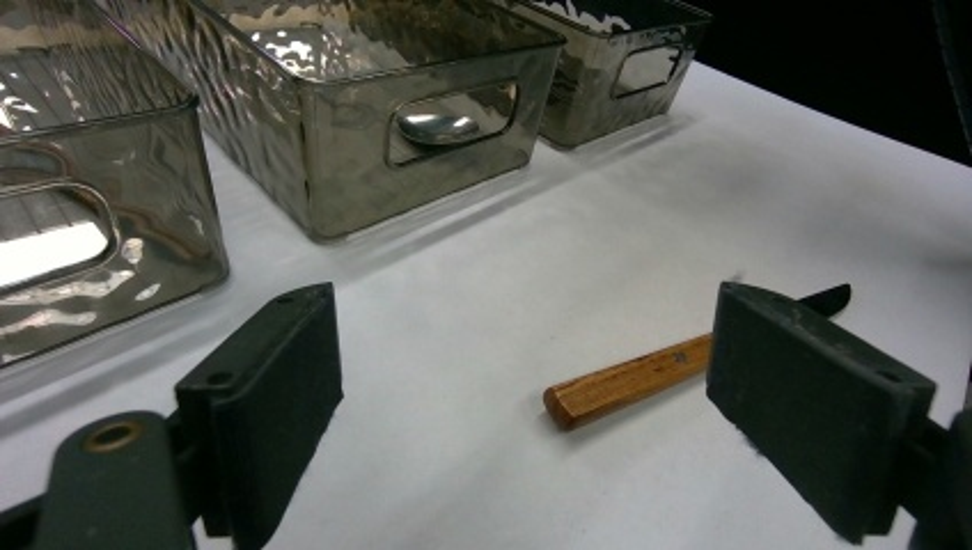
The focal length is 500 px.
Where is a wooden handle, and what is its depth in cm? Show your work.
Position in the image: (585, 397)
Edges: (626, 364), (638, 400)
Apparent size = sqrt((638 - 626)^2 + (400 - 364)^2) = 38 px
Physical size: about 1.4 cm
Depth = focal length * physical size / apparent size = 500 * 1.4 / 38 = 18.4 cm
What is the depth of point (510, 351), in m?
0.201
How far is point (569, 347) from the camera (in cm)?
20.8
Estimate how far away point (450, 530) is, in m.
0.147
